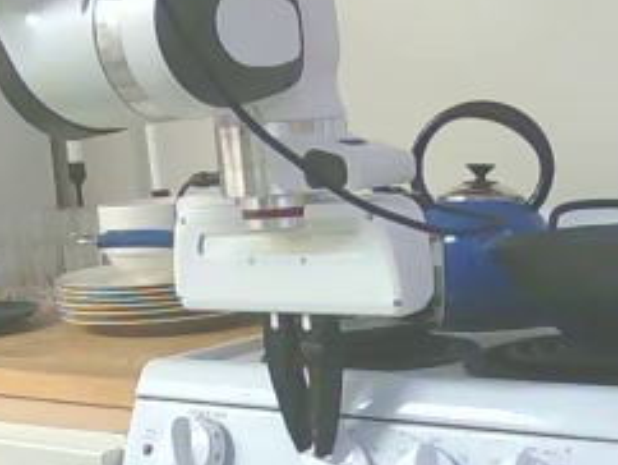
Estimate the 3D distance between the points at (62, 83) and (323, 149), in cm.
15.2
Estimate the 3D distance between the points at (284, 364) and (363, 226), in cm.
12.5
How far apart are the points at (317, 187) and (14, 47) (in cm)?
19.0
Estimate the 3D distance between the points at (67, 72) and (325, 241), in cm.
18.0
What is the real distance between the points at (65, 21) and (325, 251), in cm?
20.0
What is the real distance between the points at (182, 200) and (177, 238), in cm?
3.0
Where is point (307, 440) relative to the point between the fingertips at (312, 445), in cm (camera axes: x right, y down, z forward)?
-0.2, -0.5, -1.3
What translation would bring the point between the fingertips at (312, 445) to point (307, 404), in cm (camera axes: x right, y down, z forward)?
-0.1, -3.0, -1.8
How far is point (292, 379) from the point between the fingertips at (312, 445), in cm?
5.0
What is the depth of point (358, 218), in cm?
62.0
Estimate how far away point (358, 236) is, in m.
0.630
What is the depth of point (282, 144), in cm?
62.3
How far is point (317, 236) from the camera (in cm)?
64.7
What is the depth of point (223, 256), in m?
0.689
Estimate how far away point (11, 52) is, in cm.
58.3
